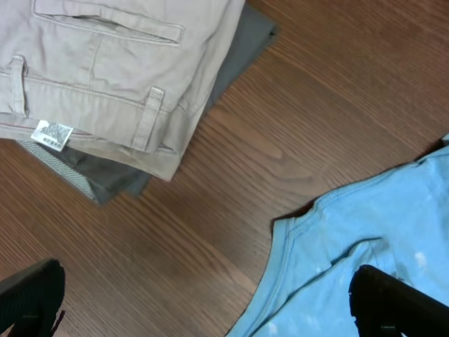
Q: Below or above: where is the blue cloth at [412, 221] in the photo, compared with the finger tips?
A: Above.
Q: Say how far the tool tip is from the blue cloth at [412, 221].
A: Approximately 0.298m.
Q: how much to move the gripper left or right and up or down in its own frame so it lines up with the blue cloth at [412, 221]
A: Right by 0.207m / down by 0.111m.
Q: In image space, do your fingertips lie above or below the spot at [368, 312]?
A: Above.
